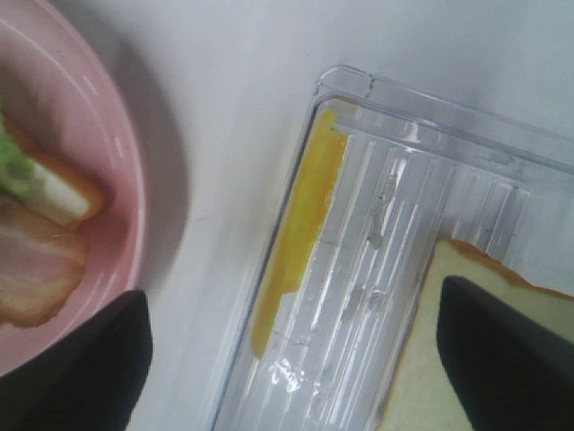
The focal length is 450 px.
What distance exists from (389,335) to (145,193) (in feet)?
0.458

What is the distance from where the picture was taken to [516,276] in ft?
0.622

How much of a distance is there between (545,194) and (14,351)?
0.270m

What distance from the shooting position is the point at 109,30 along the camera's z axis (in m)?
0.207

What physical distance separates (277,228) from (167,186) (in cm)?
5.7

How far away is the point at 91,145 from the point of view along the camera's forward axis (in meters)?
0.202

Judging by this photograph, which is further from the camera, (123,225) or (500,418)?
(123,225)

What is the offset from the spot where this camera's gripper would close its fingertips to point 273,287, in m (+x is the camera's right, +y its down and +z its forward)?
(-0.007, 0.013, 0.103)

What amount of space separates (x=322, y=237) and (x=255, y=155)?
0.052 metres

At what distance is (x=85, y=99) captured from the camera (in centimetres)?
19.8

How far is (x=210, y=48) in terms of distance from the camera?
0.691 feet

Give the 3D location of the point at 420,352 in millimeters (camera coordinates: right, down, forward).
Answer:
(62, 71, 209)

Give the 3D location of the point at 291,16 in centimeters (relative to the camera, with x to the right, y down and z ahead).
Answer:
(0.2, -8.6, 21.3)

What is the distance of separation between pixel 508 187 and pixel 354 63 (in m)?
0.100

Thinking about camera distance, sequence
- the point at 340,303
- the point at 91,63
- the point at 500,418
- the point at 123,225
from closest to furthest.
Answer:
1. the point at 500,418
2. the point at 91,63
3. the point at 123,225
4. the point at 340,303

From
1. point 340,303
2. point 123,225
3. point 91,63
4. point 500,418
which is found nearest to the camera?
point 500,418

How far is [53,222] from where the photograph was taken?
0.184 metres

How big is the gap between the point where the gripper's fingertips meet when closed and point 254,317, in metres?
0.110

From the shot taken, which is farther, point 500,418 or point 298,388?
point 298,388

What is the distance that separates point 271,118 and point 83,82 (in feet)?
0.275

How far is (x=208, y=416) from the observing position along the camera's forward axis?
23.0cm

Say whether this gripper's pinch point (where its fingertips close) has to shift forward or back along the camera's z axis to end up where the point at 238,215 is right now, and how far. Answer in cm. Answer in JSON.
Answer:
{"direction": "forward", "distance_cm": 10.0}

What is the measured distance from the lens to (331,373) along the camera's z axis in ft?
0.759

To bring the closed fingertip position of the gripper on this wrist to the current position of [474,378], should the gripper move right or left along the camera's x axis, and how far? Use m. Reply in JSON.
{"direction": "right", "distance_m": 0.042}

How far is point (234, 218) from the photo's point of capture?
22.1 cm

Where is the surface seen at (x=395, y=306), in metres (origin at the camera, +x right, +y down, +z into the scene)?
(0.056, 0.055, 0.230)

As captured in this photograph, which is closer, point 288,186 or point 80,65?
point 80,65
